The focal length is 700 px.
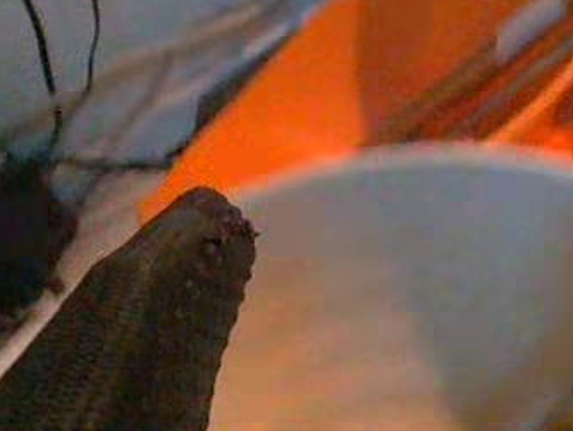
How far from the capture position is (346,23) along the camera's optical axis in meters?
0.330

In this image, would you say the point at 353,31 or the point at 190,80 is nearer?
the point at 353,31

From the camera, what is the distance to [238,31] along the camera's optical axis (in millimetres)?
456

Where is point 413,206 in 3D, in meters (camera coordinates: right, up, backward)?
(0.029, 0.002, -0.157)

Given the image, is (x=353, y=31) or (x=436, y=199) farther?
(x=353, y=31)

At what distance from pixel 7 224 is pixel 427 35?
30.3cm

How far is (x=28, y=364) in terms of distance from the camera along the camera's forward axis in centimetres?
7.2

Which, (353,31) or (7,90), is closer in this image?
(353,31)

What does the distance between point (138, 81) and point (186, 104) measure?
0.117ft

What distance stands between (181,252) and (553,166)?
8.5 cm

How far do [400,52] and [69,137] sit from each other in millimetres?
284

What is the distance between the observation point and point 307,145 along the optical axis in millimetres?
312

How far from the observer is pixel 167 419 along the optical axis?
0.078 meters

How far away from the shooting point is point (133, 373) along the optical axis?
0.071 m

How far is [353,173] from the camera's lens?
15.6cm

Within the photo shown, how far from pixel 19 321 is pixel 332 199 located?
0.323 metres

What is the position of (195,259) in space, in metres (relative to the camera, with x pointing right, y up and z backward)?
(-0.011, -0.005, -0.089)

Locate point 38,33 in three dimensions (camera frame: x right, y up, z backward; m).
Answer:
(-0.160, 0.119, -0.475)

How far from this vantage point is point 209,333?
92 mm

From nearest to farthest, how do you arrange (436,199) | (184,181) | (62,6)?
(436,199) → (184,181) → (62,6)

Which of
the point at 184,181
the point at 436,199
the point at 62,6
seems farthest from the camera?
the point at 62,6

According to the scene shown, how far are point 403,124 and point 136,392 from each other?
0.648ft

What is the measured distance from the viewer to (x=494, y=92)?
0.697ft
